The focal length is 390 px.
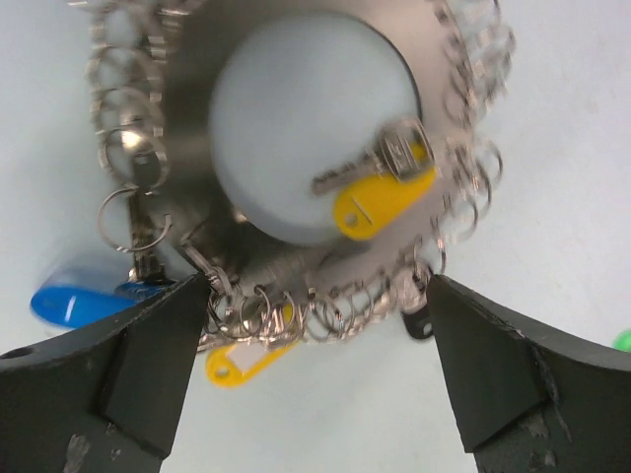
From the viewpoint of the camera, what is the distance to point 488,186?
19.0 centimetres

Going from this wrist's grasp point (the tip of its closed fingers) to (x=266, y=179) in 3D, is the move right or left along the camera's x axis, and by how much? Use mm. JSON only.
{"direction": "left", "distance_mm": 20}

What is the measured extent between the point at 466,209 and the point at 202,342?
0.138m

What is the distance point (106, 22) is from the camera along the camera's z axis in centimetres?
11.9

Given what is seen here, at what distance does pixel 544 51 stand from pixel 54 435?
0.224 meters

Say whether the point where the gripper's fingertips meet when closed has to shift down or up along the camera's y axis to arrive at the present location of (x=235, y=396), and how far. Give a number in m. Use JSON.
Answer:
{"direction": "down", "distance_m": 0.056}

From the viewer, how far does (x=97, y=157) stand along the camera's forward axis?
0.426ft

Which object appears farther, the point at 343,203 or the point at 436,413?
the point at 436,413

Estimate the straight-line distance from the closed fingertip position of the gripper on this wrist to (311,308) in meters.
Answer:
0.029

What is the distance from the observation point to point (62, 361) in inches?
2.76

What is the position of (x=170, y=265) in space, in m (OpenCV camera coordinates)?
(-0.059, 0.010, 0.151)

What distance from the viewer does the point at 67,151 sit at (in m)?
0.127

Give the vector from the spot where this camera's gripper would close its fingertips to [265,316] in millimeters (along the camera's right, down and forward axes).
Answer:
(-22, 17, 16)

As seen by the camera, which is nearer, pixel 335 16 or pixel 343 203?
pixel 335 16

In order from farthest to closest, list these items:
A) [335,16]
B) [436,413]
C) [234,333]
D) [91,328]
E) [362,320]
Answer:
[436,413] → [362,320] → [234,333] → [335,16] → [91,328]

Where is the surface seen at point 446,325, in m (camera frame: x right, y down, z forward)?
(0.042, 0.029, 0.129)

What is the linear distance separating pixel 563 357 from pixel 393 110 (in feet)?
0.391

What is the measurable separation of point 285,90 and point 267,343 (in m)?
0.105

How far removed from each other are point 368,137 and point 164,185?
8.3cm

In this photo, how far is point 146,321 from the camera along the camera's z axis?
98 mm

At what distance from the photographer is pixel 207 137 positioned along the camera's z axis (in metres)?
0.140

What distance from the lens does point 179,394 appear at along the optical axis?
0.121 m

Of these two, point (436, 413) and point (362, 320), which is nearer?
point (362, 320)

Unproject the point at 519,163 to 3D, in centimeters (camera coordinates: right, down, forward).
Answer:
(10.0, -3.8, 19.3)

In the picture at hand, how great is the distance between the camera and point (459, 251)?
19.7 cm

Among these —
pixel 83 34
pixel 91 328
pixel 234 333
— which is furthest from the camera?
pixel 234 333

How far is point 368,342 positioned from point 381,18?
0.476 ft
